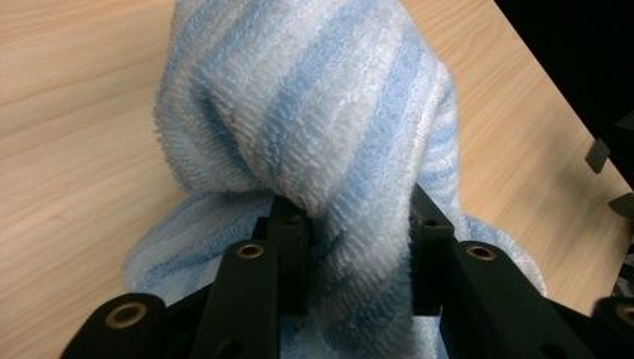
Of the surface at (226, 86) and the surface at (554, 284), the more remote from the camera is the surface at (554, 284).
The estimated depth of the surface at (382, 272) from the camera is 0.075 metres.
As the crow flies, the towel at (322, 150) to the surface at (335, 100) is 0.012 metres.
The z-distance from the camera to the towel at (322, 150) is 0.076 metres.
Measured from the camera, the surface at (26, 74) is 0.166 metres away.
